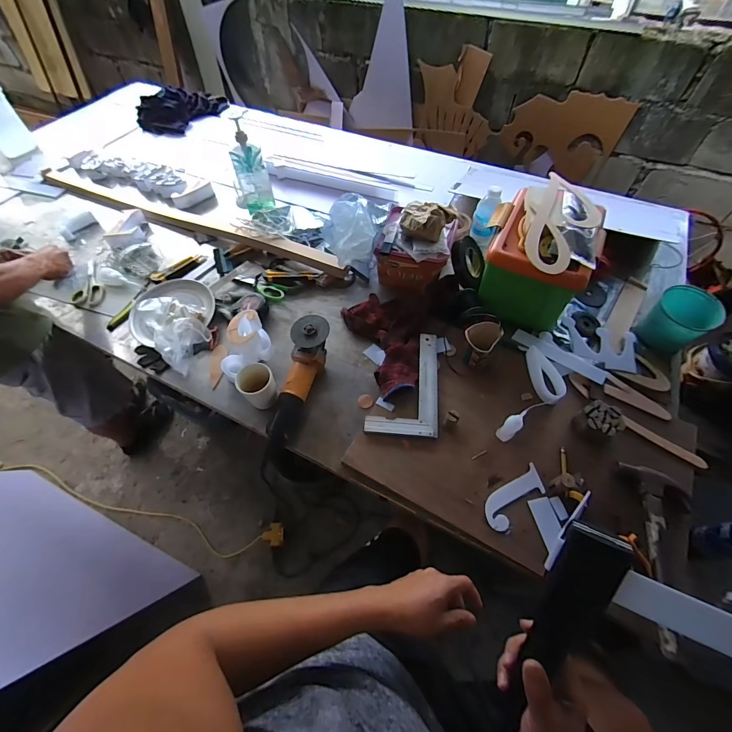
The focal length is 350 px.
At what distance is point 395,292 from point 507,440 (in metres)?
0.463

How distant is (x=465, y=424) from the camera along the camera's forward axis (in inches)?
27.70

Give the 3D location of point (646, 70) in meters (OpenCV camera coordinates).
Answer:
(1.052, -1.110, 1.302)

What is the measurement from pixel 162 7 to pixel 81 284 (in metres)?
2.021

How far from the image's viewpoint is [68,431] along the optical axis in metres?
1.474

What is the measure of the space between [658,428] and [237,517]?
1321mm

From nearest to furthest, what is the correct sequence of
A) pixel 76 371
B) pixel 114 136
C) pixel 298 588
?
pixel 76 371, pixel 298 588, pixel 114 136

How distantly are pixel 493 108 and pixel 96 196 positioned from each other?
1.704 meters

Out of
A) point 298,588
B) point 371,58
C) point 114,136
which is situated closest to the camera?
point 298,588

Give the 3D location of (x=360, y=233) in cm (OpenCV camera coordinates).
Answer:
(-1.3, -29.2, 76.5)

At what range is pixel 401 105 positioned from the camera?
1.778 m

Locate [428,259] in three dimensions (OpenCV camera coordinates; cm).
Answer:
(14.9, -25.4, 83.3)

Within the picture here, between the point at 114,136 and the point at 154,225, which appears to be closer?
the point at 154,225

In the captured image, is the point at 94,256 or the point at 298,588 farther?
the point at 298,588

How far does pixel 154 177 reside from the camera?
1.167 m

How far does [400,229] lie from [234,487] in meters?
1.142

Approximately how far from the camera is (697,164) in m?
1.412

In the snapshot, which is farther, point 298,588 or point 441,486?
point 298,588

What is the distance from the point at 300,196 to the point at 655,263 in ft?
3.615

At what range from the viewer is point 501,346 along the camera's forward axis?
81.0cm

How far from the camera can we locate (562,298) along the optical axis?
2.533 ft

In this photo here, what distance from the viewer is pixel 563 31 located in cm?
132.4

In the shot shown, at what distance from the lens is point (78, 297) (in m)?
0.929
